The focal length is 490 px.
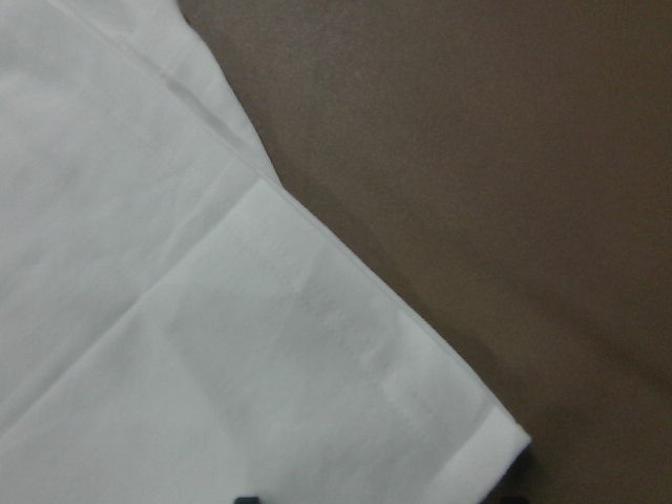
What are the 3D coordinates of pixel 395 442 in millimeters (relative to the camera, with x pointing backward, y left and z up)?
(-154, -18, -61)

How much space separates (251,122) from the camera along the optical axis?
186mm

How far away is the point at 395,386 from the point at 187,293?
0.081 metres

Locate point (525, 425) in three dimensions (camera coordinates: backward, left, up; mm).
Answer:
(-150, -58, -54)

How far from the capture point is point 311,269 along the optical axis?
0.554 feet

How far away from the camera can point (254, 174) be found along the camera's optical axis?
7.04 inches

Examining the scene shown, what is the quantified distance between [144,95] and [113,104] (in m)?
0.014

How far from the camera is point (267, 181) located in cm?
17.8

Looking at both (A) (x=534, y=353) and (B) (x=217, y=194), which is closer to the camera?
(A) (x=534, y=353)

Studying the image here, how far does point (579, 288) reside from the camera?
0.154m

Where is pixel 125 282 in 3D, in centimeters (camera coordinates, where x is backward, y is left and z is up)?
(-18.2, 7.9, -1.2)

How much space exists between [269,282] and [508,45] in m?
0.119

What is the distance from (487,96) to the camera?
0.558 feet

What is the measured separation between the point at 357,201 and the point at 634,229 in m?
0.090

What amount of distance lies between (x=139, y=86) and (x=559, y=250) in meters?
0.169

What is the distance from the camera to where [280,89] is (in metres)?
0.186

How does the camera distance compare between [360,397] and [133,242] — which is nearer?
[360,397]

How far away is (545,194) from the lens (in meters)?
0.161

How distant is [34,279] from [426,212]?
0.501ft

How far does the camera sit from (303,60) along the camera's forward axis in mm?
186
